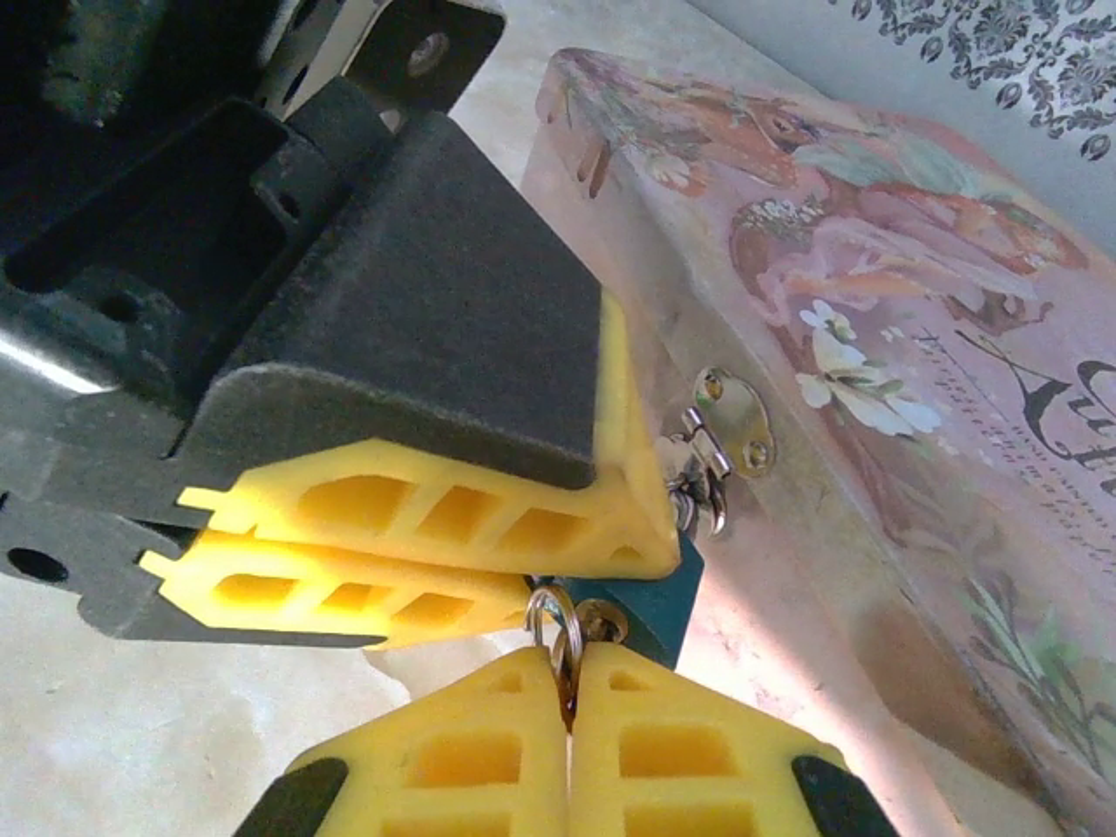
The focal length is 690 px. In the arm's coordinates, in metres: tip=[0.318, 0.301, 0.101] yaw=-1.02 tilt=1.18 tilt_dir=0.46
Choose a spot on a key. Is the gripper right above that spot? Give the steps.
Key: at (569, 673)
Spot straight below the gripper: (563, 685)
Gap right in the picture ≈ -0.002 m
Gap up in the picture ≈ -0.003 m
Picture right, in the arm's axes = (cos(yaw), sin(yaw)) = (cos(-1.02), sin(-1.02)) = (0.523, -0.852)
Picture up, in the arm's axes = (-sin(yaw), cos(yaw)) = (0.852, 0.523)
Move = gap right × picture right + gap up × picture up = -0.002 × (0.523, -0.852) + (-0.003) × (0.852, 0.523) = (-0.004, 0.000) m
New position = tip + move = (0.318, 0.301) + (-0.004, 0.000) = (0.314, 0.301) m
Distance to move = √((-0.004)² + 0.000²) = 0.004 m
Lined up (within 0.02 m)? 0.004 < 0.02, so yes
